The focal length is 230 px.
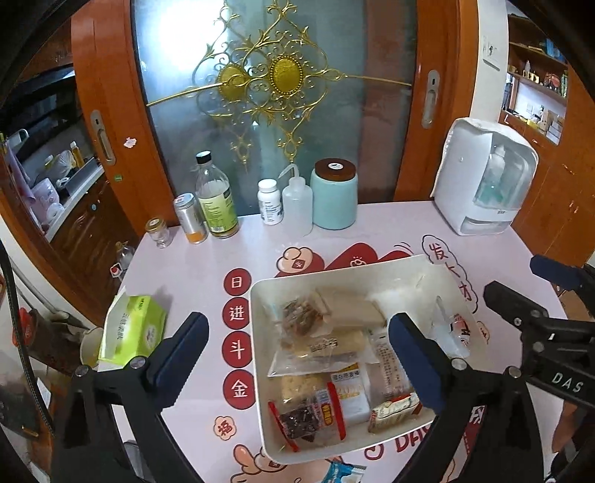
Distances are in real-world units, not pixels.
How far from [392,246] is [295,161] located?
292 mm

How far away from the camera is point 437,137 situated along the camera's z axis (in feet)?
1.51

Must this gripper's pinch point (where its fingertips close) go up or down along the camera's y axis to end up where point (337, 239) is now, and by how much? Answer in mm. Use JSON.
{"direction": "up", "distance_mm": 62}

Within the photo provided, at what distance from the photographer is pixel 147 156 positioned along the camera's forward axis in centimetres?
40.3

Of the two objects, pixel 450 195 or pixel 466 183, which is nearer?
pixel 466 183

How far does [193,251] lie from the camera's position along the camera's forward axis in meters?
0.48

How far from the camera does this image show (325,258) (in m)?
0.45

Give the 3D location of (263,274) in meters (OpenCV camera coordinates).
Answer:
(-0.061, 0.043, 0.432)

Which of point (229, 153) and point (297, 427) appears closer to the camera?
point (297, 427)

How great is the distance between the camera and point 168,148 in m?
0.42

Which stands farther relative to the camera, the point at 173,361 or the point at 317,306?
the point at 317,306

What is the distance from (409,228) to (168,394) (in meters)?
0.56

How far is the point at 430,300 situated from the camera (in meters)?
0.36

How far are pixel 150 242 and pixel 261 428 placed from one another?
0.52 metres

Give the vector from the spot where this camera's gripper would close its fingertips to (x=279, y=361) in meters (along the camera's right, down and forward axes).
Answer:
(-0.021, 0.101, 0.131)

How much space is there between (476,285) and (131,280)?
0.77 metres

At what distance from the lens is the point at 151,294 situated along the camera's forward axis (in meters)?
0.40

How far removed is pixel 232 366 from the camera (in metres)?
0.31

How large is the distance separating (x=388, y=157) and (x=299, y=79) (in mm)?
301

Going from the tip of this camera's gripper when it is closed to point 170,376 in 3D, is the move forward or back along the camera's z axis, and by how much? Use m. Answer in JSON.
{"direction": "back", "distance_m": 0.062}

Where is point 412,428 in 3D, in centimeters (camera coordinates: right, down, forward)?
(13.1, 19.8, 17.3)

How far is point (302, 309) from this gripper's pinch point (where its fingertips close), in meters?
0.19

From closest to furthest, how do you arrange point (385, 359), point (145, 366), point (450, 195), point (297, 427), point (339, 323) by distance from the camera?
point (145, 366)
point (297, 427)
point (385, 359)
point (339, 323)
point (450, 195)

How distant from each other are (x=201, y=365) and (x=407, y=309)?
1.179 feet

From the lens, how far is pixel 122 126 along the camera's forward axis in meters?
0.34

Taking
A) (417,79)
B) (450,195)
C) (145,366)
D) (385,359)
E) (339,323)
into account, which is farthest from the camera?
(450,195)

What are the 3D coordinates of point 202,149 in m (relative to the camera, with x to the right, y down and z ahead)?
(-0.212, -0.232, 0.453)
